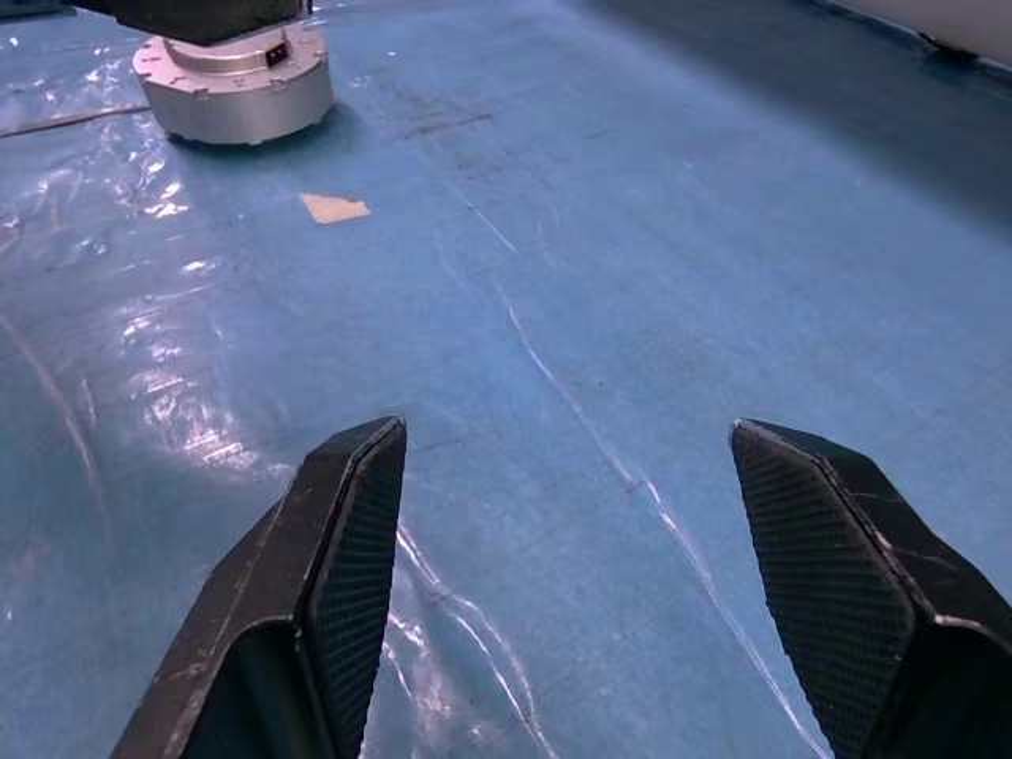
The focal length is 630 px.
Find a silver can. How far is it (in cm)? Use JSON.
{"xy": [234, 83], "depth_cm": 29.8}
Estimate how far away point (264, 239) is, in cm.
27.9
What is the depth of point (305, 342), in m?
0.236
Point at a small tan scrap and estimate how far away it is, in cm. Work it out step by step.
Position in the image: (334, 207)
Opposite edges: (307, 207), (367, 215)
Span in pixels = √((367 - 307)² + (215 - 207)²) = 61 px
Real span ≈ 2.9 cm
Distance from the camera = focal length · real span / span in pixels = 630 · 2.9 / 61 = 30.0 cm
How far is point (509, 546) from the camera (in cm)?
18.3
